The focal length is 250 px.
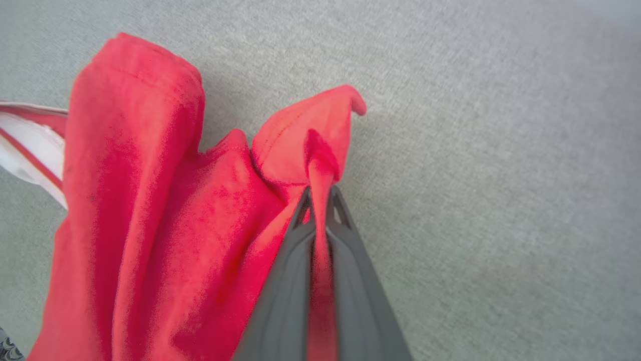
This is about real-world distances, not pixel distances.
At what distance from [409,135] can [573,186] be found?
0.10m

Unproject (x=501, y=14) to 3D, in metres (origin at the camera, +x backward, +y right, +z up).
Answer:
(-0.170, 0.133, 0.120)

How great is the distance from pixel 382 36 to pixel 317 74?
0.06 m

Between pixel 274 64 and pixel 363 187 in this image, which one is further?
pixel 274 64

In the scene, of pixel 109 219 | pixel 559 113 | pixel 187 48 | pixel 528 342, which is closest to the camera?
pixel 109 219

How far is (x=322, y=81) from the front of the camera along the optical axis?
0.17 m

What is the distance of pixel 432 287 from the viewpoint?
136 mm

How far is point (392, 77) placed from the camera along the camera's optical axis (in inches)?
6.41

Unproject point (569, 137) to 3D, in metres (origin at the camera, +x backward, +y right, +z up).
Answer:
(-0.145, 0.156, 0.025)

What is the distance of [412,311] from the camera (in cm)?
13.5

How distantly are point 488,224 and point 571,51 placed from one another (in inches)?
5.57

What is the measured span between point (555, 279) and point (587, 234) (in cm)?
3.3

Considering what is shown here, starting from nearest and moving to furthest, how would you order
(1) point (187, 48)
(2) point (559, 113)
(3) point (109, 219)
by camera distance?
(3) point (109, 219)
(2) point (559, 113)
(1) point (187, 48)

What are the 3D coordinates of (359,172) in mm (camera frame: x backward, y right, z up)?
(-152, 25, 4)

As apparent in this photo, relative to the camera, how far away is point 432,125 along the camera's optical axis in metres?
0.15

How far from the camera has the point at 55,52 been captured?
20.5cm

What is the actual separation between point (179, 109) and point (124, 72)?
4.0cm

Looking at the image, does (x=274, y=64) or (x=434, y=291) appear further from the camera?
(x=274, y=64)

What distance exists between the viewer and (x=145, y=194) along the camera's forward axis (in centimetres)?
10.5

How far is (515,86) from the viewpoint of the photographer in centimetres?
15.5

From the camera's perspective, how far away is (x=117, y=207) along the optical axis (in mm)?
109

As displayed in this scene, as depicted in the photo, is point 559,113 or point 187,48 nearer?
point 559,113

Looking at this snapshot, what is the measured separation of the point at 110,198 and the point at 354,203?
124 millimetres
